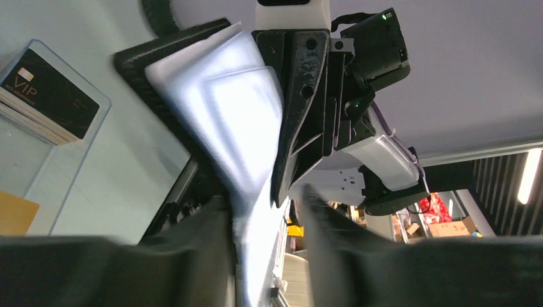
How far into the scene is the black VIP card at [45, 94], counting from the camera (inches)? Depth: 10.7 inches.
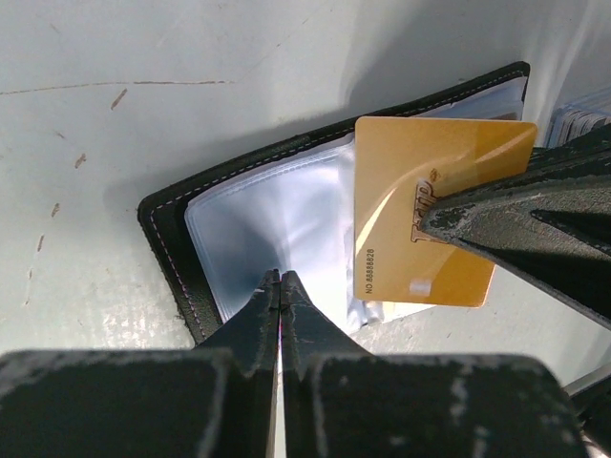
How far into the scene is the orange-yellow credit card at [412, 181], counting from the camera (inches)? Depth: 5.7 inches.
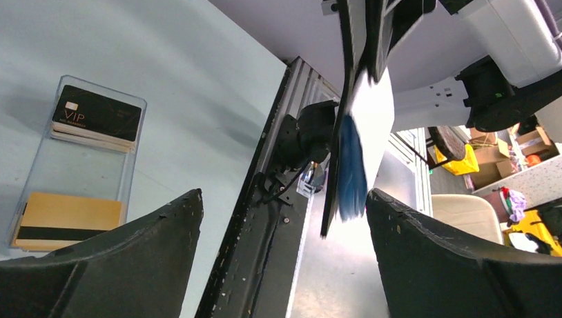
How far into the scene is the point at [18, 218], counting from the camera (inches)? Depth: 12.5 inches.
